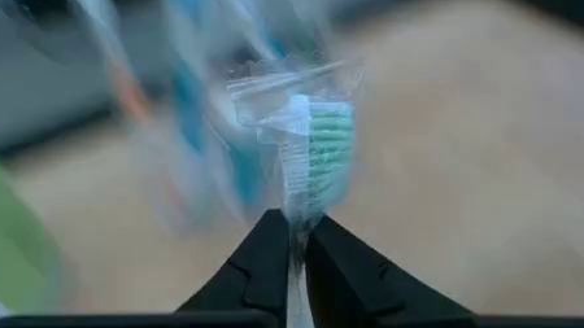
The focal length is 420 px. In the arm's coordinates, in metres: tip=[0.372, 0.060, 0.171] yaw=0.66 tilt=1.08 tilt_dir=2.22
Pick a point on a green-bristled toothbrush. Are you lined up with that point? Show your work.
Green-bristled toothbrush: pixel (317, 148)
Spot straight below the gripper: (294, 225)
Error right in the image ≈ 0.005 m
Error up in the image ≈ 0.008 m
Image right, in the arm's axes = (cos(yaw), sin(yaw)) = (cos(0.66), sin(0.66)) = (0.790, 0.613)
Image up, in the arm's axes = (-sin(yaw), cos(yaw)) = (-0.613, 0.790)
Move = error right * image right + error up * image up = 0.005 * (0.790, 0.613) + 0.008 * (-0.613, 0.790) = (-0.001, 0.009) m
New position = tip + move = (0.372, 0.060) + (-0.001, 0.009) = (0.371, 0.069) m
Length of the move = sqrt((-0.001)^2 + 0.009^2) = 0.009 m
Lined up (within 0.02 m)? 0.009 < 0.02, so yes
